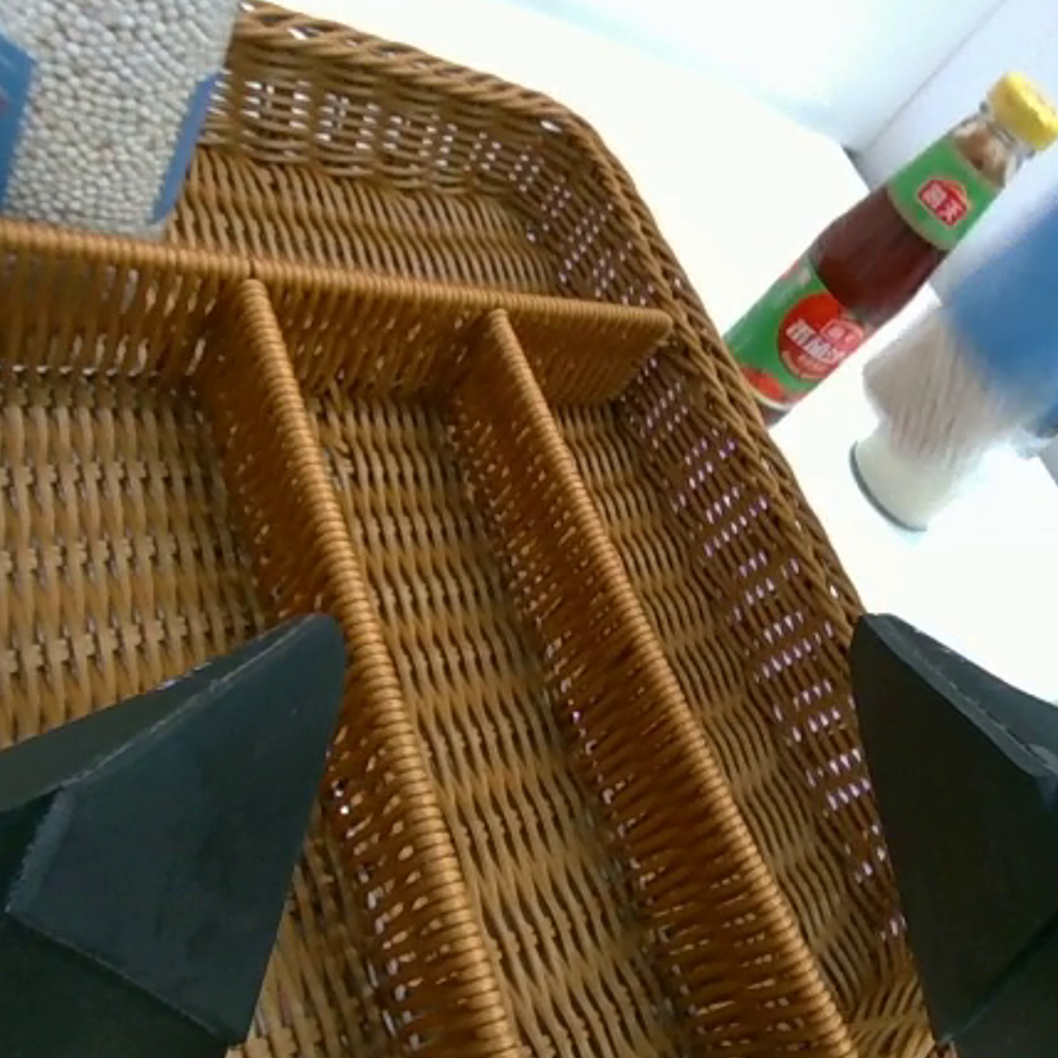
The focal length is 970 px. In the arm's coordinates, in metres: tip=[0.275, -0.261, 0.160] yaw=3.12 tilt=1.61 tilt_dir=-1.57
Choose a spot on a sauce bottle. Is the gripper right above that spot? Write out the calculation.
Sauce bottle: at (868, 263)
Where the gripper would land: (288, 905)
Offset right in the picture ≈ 0.156 m
Offset up in the picture ≈ 0.278 m
Picture right, in the arm's axes = (cos(yaw), sin(yaw)) = (cos(3.12), sin(3.12)) = (-1.000, 0.022)
Picture up, in the arm's axes = (-sin(yaw), cos(yaw)) = (-0.022, -1.000)
Move = offset right × picture right + offset up × picture up = 0.156 × (-1.000, 0.022) + 0.278 × (-0.022, -1.000) = (-0.162, -0.275) m
New position = tip + move = (0.275, -0.261) + (-0.162, -0.275) = (0.113, -0.536) m
Length of the move = √((-0.162)² + (-0.275)²) = 0.319 m
Lined up (within 0.02 m)? 0.319 ≥ 0.02, so no
